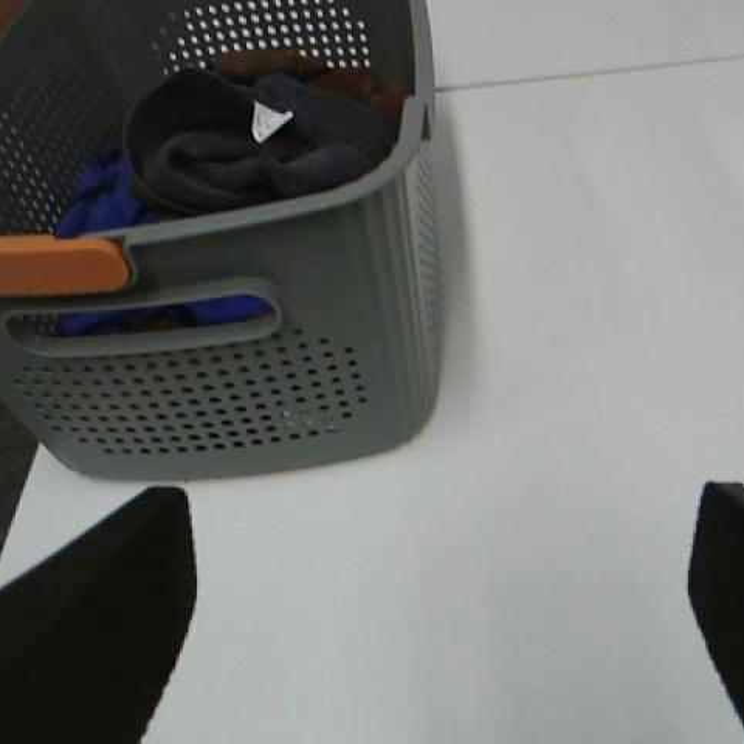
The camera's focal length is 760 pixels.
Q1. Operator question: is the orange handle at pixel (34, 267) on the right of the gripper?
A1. no

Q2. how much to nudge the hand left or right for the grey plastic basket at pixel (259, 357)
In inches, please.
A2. left by 3.3 in

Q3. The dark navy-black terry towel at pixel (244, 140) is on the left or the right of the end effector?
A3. left

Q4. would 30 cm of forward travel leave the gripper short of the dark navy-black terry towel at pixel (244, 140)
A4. yes

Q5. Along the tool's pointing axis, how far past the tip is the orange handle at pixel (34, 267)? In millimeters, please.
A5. 194 mm

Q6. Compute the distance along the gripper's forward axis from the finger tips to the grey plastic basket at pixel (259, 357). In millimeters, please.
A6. 243 mm

